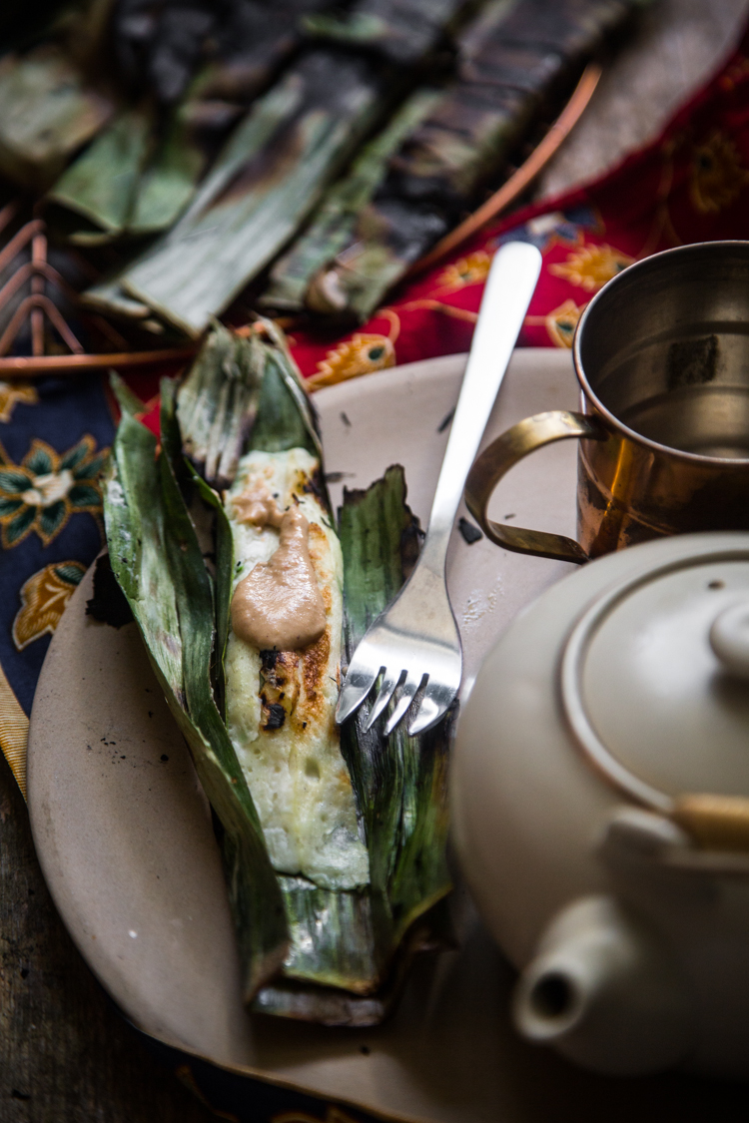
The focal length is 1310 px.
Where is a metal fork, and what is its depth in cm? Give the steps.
Pixel: (423, 592)
Opposite edges: (386, 730), (521, 242)
Apparent size = √((521 − 386)² + (730 − 242)²) = 506 px
Physical size ≈ 15.0 cm
Distance from the camera = focal length × physical size ÷ apparent size = 1310 × 15.0 ÷ 506 = 38.8 cm
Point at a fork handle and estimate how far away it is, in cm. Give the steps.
Pixel: (480, 383)
Opposite edges: (429, 567), (523, 242)
Apparent size = √((523 − 429)² + (567 − 242)²) = 338 px
Physical size ≈ 11.5 cm
Distance from the camera = focal length × physical size ÷ apparent size = 1310 × 11.5 ÷ 338 = 44.6 cm
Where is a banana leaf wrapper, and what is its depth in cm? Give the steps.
Pixel: (379, 765)
Opposite edges: (268, 321), (379, 1017)
Apparent size = √((379 − 268)² + (1017 − 321)²) = 705 px
Physical size ≈ 18.5 cm
Distance from the camera = focal length × physical size ÷ apparent size = 1310 × 18.5 ÷ 705 = 34.4 cm
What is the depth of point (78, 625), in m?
0.392
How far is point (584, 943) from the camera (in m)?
0.257
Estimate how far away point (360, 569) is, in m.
0.410
